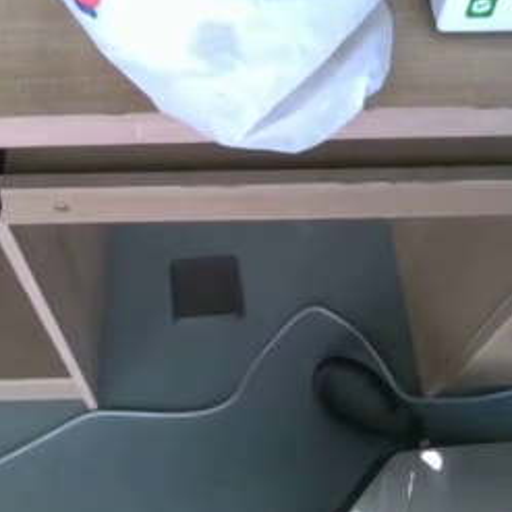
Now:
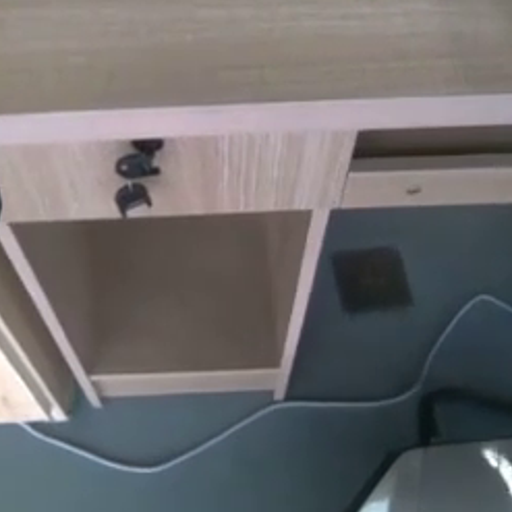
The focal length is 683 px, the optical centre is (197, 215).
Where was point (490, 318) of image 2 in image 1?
[319, 329]
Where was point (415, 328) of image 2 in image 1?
[243, 338]
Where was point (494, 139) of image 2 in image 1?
[139, 157]
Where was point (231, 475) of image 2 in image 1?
[36, 482]
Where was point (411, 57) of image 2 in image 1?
out of view
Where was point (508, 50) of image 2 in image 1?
[87, 70]
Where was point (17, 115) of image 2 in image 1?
out of view
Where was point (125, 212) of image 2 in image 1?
out of view
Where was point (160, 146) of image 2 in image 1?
out of view
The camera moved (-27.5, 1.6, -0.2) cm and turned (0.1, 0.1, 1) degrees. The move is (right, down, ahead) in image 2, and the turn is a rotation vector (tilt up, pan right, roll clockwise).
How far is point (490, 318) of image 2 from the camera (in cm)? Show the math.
Same point in image 1: (319, 329)
Lens distortion: small
With the camera's turn undone = (319, 329) rotated by (-0.1, -0.1, -1) degrees = (320, 328)
Disparity in x = 320 - 490 = -170 px
Pixels from centre = 320 - 197 = 123 px
Depth = (focal length * move right - pixels from centre * move ahead) / disparity = (683 * (-27.5) - 123 * (-0.2)) / (-170) = (-18782.5 - (-24.6)) / (-170) = -18757.9 / (-170) = 110.3 cm
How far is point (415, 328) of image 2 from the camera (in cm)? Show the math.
Same point in image 1: (243, 338)
Lens distortion: small
With the camera's turn undone = (243, 338) rotated by (-0.1, -0.1, -1) degrees = (244, 338)
Disparity in x = 244 - 415 = -171 px
Pixels from centre = 244 - 197 = 47 px
Depth = (focal length * move right - pixels from centre * move ahead) / disparity = (683 * (-27.5) - 47 * (-0.2)) / (-171) = (-18782.5 - (-9.4)) / (-171) = -18773.1 / (-171) = 109.8 cm
